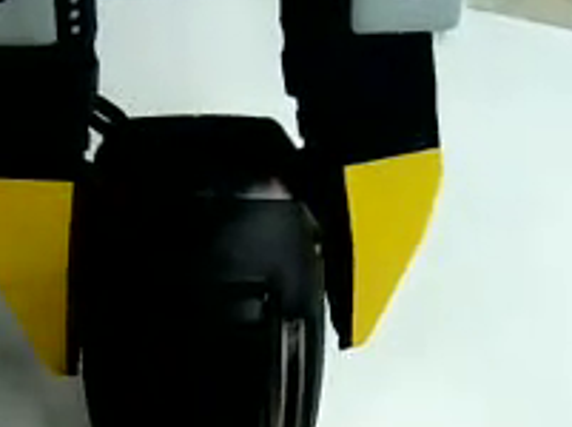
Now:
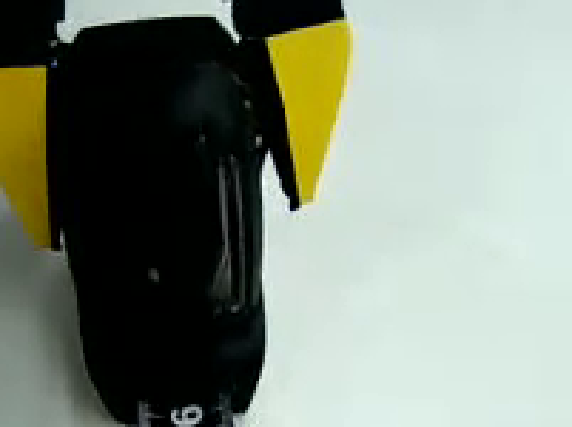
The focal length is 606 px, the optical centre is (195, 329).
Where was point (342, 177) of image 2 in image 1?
hidden
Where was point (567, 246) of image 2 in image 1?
out of view
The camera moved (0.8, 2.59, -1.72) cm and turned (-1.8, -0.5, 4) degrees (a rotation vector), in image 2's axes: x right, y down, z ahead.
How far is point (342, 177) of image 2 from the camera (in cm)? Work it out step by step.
In image 1: hidden, so can't triangulate
Estimated depth ~ 22.2 cm
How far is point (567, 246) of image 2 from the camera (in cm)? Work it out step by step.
In image 1: out of view, so can't triangulate
Estimated depth ~ 19.5 cm
